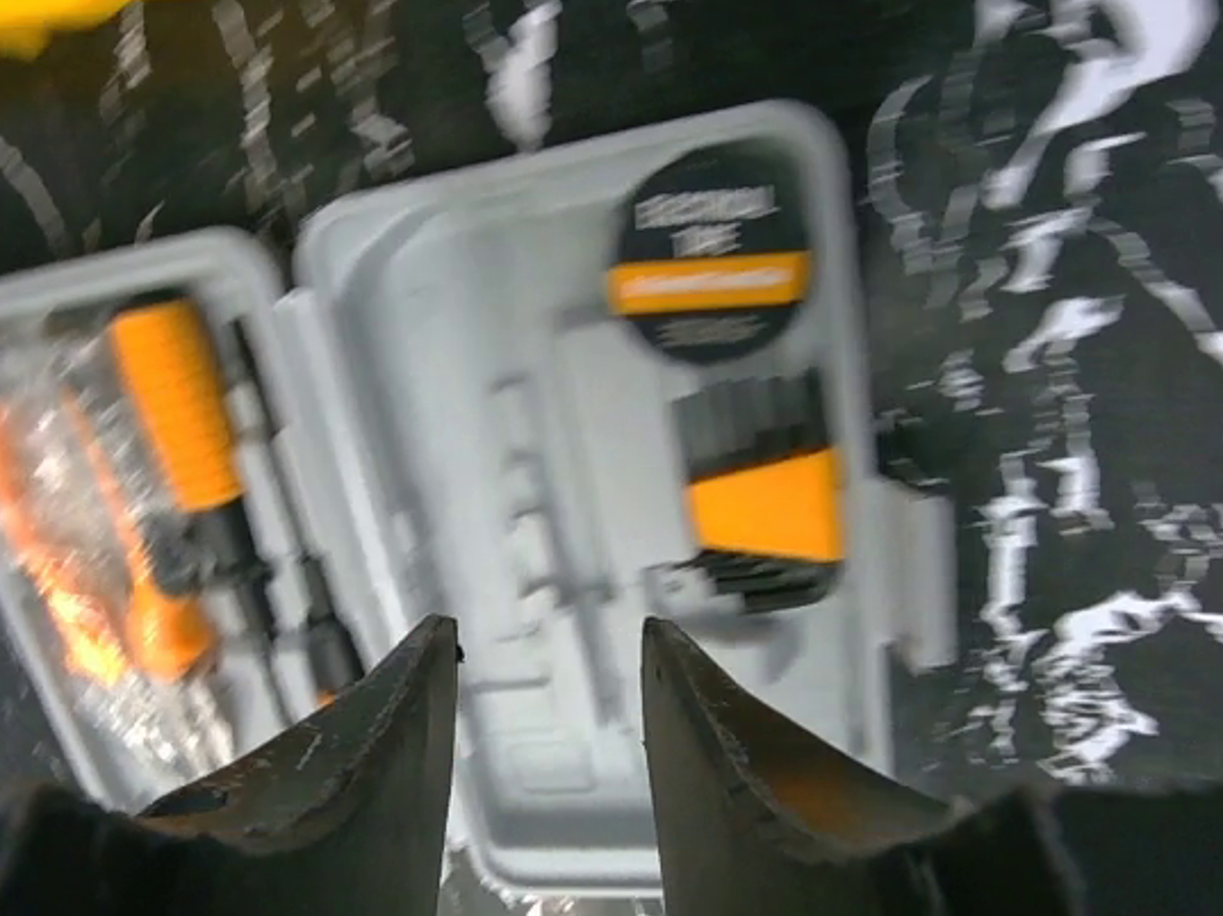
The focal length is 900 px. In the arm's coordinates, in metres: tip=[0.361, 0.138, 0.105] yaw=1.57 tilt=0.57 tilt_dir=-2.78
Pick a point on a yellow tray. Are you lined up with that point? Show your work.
Yellow tray: pixel (14, 7)
Where the gripper would land: (627, 506)
Error right in the picture ≈ -0.139 m
Error up in the picture ≈ 0.115 m
Picture right, in the arm's axes = (cos(yaw), sin(yaw)) = (cos(1.57), sin(1.57)) = (0.001, 1.000)
Picture up, in the arm's axes = (-sin(yaw), cos(yaw)) = (-1.000, 0.001)
Move = error right × picture right + error up × picture up = -0.139 × (0.001, 1.000) + 0.115 × (-1.000, 0.001) = (-0.115, -0.139) m
Target = tip + move = (0.361, 0.138) + (-0.115, -0.139) = (0.246, -0.001) m
Length of the move = √((-0.115)² + (-0.139)²) = 0.180 m
Lined up (within 0.02 m)? 0.180 ≥ 0.02, so no
